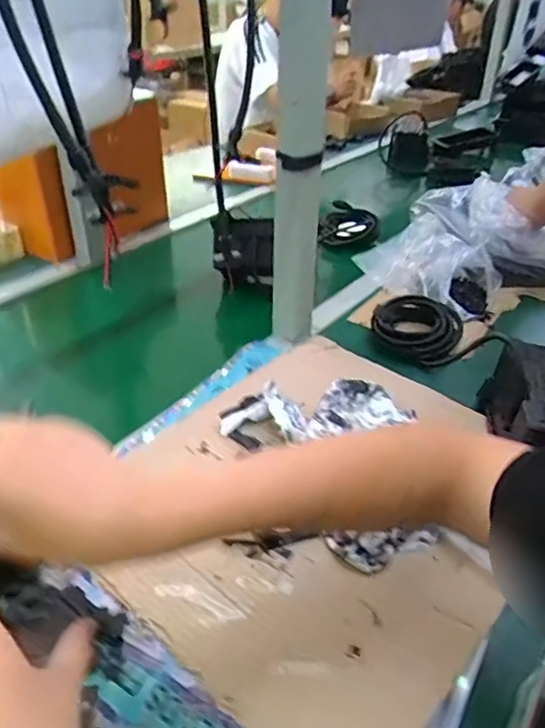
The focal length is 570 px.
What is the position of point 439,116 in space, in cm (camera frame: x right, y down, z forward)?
(59.2, -87.7, 203.5)

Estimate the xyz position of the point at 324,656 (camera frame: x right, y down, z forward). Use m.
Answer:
(0.039, 0.222, 0.436)

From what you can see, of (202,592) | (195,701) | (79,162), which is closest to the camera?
(79,162)

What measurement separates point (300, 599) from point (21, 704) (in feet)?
0.835

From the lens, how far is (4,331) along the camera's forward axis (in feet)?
3.459

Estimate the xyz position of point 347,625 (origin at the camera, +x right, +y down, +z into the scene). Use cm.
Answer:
(6.0, 20.8, 45.7)

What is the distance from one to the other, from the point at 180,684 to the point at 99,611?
0.091 metres

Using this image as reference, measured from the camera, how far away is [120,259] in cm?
110.4

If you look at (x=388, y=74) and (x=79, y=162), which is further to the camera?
(x=388, y=74)

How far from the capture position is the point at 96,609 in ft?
1.518

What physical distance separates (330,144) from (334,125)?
0.173m

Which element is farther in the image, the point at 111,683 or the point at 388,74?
the point at 388,74

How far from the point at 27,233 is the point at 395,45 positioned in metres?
1.089

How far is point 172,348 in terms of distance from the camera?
1.130 m

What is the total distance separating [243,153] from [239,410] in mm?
958

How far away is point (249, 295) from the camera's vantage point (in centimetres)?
94.9

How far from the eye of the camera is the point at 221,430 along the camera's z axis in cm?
63.6

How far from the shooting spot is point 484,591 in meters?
0.486

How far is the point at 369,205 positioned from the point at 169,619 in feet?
4.465

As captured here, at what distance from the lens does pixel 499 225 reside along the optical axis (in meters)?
0.888

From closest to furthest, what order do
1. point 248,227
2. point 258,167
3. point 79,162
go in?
point 79,162 → point 248,227 → point 258,167

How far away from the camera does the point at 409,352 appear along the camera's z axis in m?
0.746

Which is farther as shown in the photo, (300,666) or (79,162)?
(300,666)
